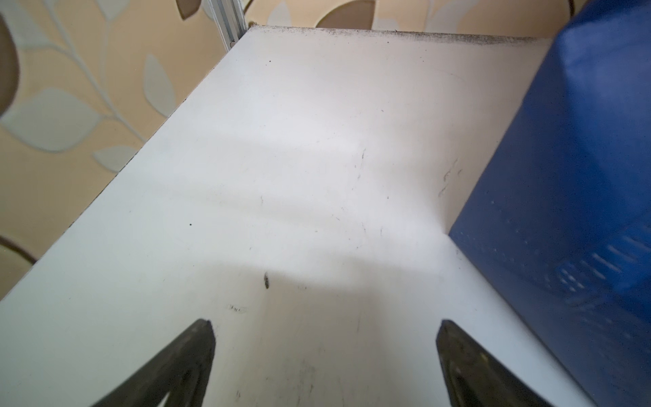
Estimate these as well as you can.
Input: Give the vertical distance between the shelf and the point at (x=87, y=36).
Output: 7.0 centimetres
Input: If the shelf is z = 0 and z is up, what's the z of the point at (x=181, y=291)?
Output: 0.0 centimetres
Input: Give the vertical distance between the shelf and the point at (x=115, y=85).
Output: 2.8 centimetres
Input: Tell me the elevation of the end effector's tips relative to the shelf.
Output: 4.5 centimetres
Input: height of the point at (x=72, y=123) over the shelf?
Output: 2.5 centimetres
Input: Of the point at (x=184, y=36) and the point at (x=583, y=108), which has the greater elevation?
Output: the point at (x=583, y=108)
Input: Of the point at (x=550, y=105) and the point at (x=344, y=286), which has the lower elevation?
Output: the point at (x=344, y=286)
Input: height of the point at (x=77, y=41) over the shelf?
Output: 7.0 centimetres
